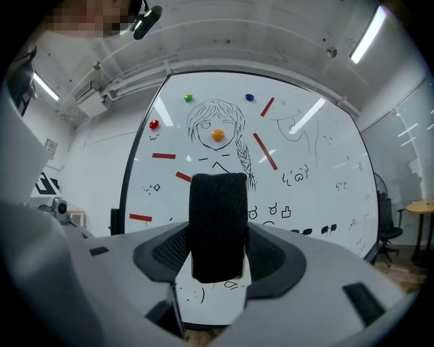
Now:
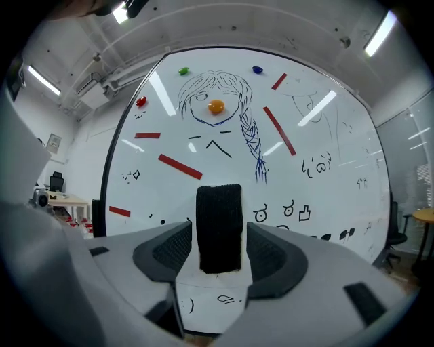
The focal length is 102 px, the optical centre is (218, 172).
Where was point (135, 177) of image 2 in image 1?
[156, 190]
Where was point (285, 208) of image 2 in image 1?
[270, 208]
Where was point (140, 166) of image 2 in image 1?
[159, 180]
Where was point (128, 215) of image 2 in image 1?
[149, 220]
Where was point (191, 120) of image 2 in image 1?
[199, 145]
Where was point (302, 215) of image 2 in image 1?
[284, 213]
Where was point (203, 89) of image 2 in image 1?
[206, 117]
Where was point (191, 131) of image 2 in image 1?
[200, 154]
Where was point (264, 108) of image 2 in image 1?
[253, 134]
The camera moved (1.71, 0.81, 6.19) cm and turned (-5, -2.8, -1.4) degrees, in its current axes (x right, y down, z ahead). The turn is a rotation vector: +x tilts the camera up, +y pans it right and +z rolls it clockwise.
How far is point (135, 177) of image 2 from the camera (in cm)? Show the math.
Match in image 1: (156, 190)
Lens distortion: too large to triangulate
Depth ~ 15.0 cm
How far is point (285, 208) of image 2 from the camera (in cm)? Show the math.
Match in image 1: (270, 208)
Lens distortion: too large to triangulate
Depth ~ 13.4 cm
